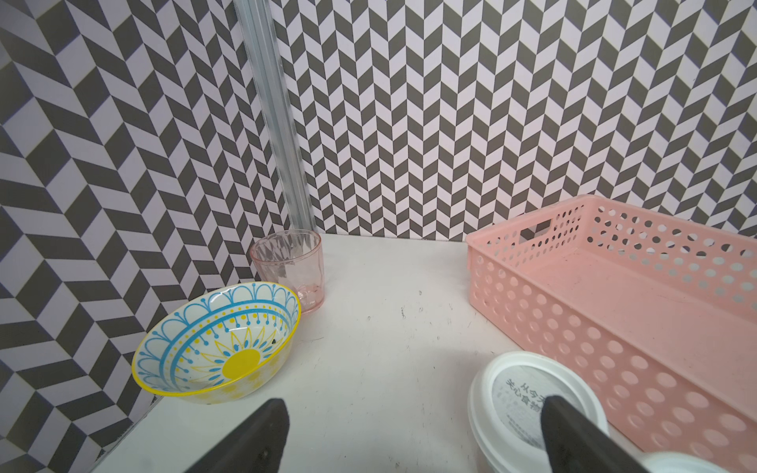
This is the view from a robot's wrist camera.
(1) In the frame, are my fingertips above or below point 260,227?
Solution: Below
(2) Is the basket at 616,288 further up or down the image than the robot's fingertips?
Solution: Up
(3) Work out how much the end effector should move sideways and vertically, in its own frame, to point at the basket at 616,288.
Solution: 285 millimeters to the right; 108 millimeters down
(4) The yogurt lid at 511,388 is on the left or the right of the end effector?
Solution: Right
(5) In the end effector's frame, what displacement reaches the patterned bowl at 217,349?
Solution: 169 millimeters to the left; 103 millimeters down; 120 millimeters forward
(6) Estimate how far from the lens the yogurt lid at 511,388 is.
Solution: 153 millimeters
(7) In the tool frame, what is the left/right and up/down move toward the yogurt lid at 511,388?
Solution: 66 millimeters to the right; 48 millimeters down
